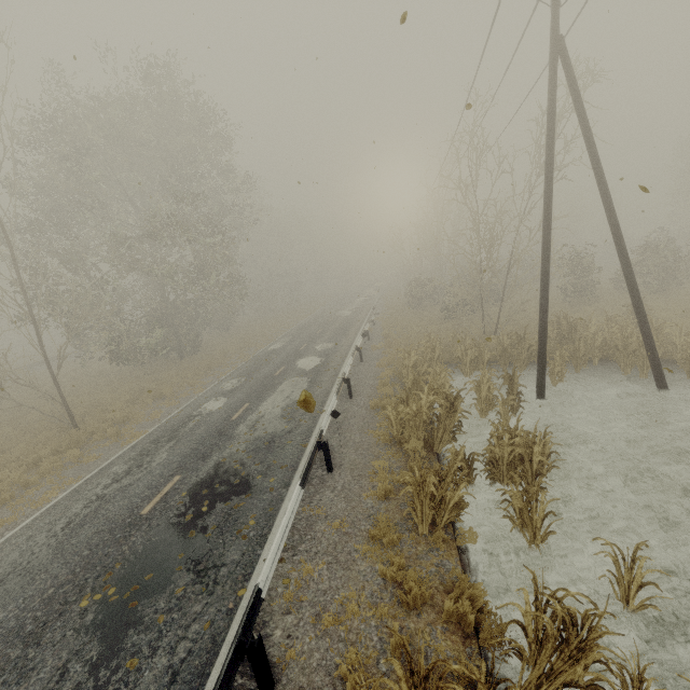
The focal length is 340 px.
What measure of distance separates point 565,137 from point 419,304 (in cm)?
1651

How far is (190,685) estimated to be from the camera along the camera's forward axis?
4816mm

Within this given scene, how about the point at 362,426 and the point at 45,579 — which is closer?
the point at 45,579

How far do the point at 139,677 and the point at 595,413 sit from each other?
500 inches

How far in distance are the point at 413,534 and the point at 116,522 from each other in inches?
280

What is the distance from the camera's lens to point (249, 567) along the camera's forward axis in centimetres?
661

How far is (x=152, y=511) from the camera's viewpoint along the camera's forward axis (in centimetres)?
859

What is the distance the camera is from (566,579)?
20.1 feet

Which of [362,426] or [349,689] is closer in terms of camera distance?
[349,689]

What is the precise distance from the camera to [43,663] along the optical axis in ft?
17.5

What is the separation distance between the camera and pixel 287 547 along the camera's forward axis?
23.4 ft

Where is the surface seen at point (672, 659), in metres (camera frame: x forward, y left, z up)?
(4.82, -4.57, -4.39)

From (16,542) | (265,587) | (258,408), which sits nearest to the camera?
(265,587)

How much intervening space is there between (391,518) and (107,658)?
5264 millimetres

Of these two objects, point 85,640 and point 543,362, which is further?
point 543,362

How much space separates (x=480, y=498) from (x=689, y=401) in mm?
7994

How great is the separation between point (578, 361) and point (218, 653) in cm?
1456

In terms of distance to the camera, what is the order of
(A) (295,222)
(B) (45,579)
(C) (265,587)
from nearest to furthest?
(C) (265,587)
(B) (45,579)
(A) (295,222)

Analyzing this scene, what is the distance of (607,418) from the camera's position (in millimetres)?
10547

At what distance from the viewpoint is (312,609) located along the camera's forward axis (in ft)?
19.0

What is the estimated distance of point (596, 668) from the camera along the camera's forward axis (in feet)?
15.9

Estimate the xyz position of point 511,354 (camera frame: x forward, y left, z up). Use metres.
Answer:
(14.88, -7.19, -0.40)
